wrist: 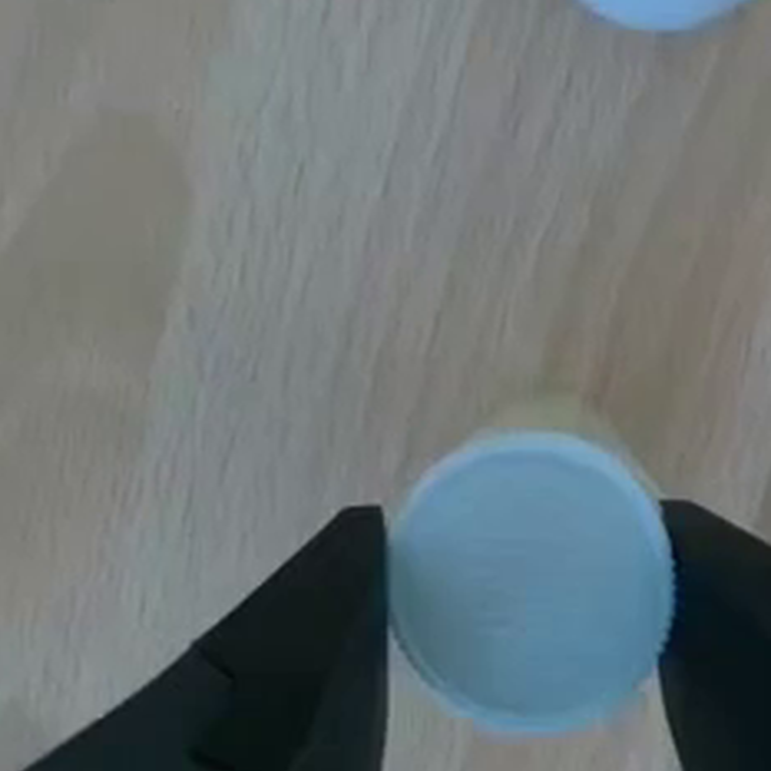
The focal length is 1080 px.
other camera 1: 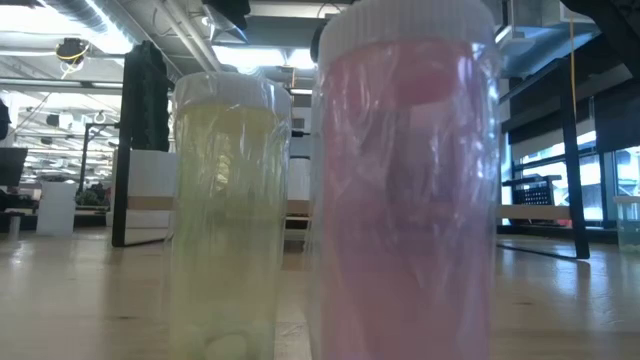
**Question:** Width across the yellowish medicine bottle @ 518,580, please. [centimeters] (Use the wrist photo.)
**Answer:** 3

